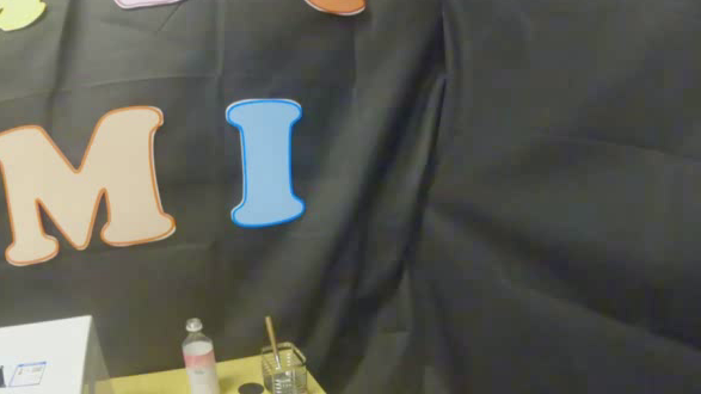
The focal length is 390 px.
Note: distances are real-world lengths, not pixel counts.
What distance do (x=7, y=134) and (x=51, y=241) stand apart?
0.925 ft

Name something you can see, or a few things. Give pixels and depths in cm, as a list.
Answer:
- black cloth wall (592, 234): 60.6 cm
- stick (271, 336): 72.8 cm

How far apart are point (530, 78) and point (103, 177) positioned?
36.28 inches

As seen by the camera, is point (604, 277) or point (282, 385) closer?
point (604, 277)

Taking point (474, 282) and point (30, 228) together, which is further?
point (474, 282)

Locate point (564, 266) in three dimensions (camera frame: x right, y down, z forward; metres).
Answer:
(0.420, 0.123, 0.649)

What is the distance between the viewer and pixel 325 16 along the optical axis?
2.744ft

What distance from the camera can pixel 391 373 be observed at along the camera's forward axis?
95.9 cm

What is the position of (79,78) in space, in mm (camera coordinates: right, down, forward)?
(-517, -316, 602)

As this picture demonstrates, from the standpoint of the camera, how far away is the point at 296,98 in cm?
81.3

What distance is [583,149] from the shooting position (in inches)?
25.28

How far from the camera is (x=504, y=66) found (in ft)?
2.659

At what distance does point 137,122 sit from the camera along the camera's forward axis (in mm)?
663

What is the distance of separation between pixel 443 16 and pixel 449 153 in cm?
47.3

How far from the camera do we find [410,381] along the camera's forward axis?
0.959 metres

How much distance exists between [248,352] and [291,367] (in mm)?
204

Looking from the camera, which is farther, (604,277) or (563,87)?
(563,87)

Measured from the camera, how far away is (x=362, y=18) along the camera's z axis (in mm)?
881
